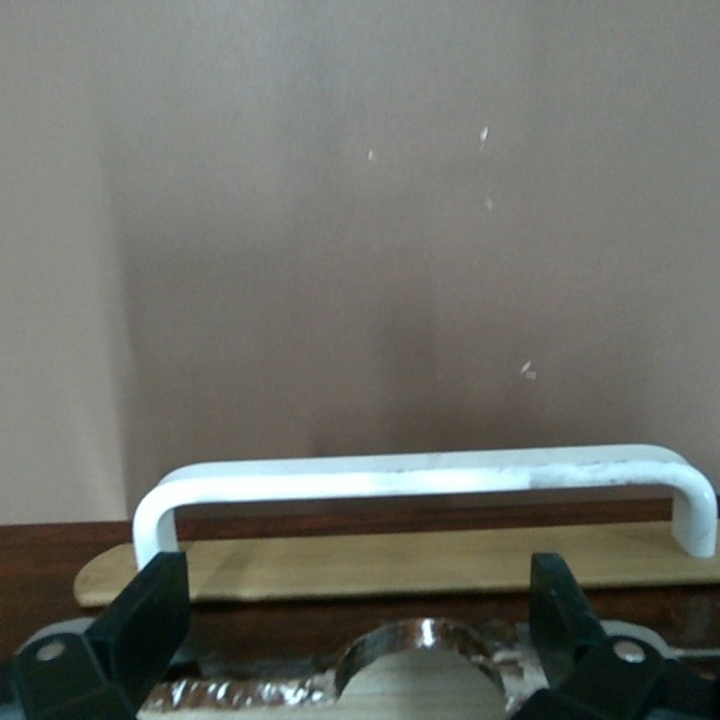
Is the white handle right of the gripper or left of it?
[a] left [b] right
[b]
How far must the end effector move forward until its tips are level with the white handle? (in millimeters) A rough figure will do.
10 millimeters.
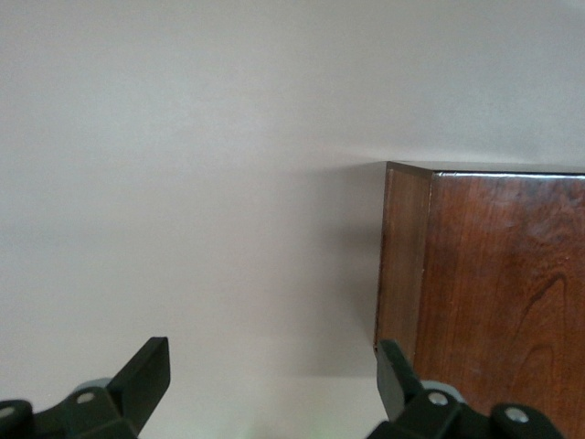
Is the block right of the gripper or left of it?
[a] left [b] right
[b]
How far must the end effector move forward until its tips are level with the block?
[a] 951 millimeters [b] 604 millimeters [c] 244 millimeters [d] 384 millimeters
[c]
